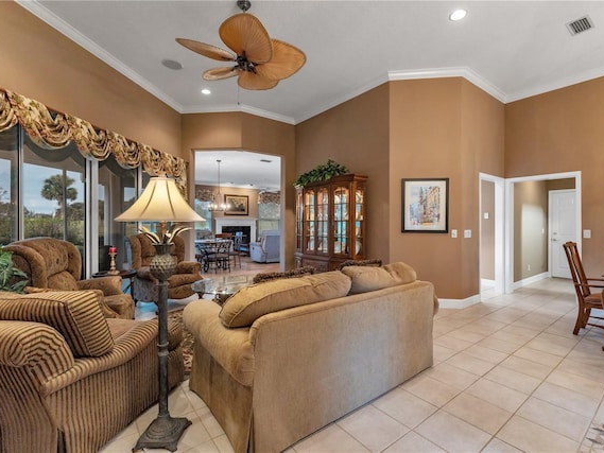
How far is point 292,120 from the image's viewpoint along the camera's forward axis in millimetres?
6123

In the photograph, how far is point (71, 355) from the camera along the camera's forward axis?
149cm

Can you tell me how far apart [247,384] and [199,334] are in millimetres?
639

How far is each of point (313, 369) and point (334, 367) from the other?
0.56 feet

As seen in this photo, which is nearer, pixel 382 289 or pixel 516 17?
pixel 382 289

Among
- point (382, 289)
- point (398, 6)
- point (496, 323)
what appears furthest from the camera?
point (496, 323)

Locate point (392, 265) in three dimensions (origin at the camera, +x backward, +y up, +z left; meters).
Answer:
(-2.35, -0.32, -0.73)

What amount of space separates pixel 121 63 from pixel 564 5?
17.0 ft

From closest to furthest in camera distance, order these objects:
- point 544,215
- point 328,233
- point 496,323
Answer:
point 496,323, point 328,233, point 544,215

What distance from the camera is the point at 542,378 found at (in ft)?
7.75

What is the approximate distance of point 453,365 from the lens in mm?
2583

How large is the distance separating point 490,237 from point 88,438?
248 inches

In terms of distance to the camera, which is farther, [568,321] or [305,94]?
[305,94]

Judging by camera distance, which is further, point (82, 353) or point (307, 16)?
point (307, 16)

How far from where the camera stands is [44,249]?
109 inches

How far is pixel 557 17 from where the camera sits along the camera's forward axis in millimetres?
3051

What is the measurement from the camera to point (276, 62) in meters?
2.77

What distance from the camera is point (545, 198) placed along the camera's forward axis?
6422 millimetres

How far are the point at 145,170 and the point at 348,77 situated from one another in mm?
3352

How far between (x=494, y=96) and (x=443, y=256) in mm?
2879

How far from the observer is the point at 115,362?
1.69m

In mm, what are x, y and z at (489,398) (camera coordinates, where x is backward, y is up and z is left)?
(-2102, -1258, -1377)

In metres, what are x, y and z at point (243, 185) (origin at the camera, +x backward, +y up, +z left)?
(-12.52, 1.75, 2.44)
